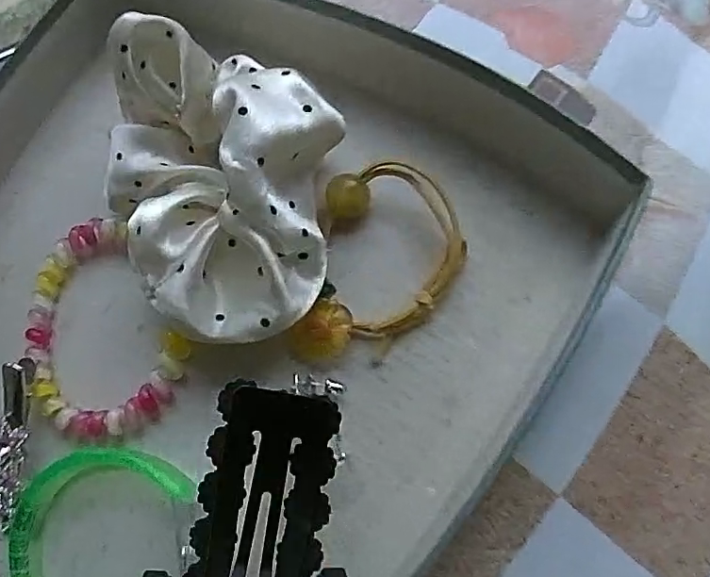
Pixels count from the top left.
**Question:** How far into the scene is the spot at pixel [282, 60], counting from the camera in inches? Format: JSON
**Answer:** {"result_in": 7.9}

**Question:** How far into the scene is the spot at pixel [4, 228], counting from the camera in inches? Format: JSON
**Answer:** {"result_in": 7.8}

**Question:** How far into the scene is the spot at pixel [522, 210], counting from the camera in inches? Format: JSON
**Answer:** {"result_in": 7.2}

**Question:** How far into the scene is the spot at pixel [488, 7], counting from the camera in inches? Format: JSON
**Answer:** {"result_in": 8.3}

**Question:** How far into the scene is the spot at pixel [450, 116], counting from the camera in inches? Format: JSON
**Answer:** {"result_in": 7.2}

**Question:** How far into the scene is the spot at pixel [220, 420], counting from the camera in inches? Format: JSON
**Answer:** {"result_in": 6.6}

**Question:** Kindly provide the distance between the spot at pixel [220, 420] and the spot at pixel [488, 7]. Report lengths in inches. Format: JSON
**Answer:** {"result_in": 7.4}

